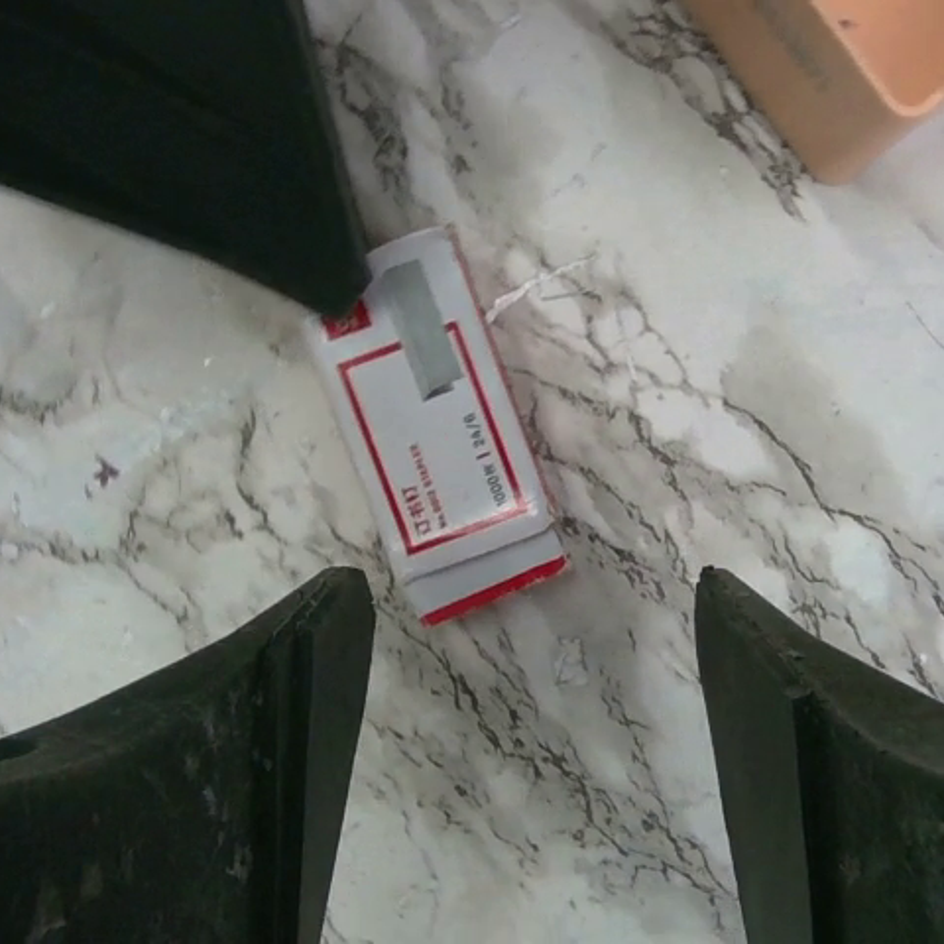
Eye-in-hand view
Guess the length of the staple box. (Unit: inches) Answer: Maybe 3.1 in.
Set the gripper width for the staple box: how wide is it in inches? Answer: I'd put it at 1.4 in.
